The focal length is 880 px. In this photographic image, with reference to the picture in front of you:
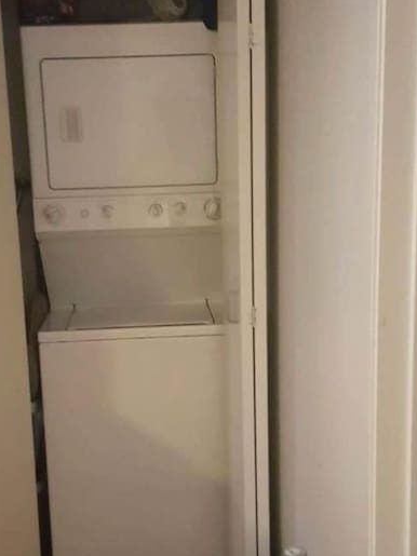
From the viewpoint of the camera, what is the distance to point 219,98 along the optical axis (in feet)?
8.99

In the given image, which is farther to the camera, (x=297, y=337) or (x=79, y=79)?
(x=79, y=79)

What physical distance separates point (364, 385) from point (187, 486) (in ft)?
4.75

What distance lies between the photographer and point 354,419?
1.62 m

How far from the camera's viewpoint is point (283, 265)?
7.81 ft

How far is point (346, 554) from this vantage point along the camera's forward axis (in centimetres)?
174

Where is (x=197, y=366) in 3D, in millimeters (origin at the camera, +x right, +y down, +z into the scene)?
(-36, 284, 2819)

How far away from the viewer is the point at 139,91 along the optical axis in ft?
9.11

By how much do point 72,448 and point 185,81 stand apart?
1.21 meters

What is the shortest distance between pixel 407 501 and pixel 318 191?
71 centimetres

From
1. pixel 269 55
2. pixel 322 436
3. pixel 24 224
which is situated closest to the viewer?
pixel 322 436

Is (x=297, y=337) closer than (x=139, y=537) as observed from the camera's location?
Yes

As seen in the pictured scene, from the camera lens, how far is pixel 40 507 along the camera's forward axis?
10.1 ft

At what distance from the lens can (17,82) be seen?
3.16 metres

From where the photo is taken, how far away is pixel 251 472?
2.47 m

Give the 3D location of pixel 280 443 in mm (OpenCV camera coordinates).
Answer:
(208, 478, 2530)

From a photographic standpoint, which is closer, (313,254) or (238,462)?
(313,254)

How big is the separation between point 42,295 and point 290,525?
1253 mm

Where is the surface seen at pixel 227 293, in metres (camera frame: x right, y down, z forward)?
(0.06, 0.05, 2.70)

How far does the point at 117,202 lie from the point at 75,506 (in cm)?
100

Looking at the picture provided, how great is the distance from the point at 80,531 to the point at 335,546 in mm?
1262

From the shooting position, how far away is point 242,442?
8.09 feet

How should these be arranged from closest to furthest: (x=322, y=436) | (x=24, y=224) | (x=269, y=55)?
(x=322, y=436) → (x=269, y=55) → (x=24, y=224)
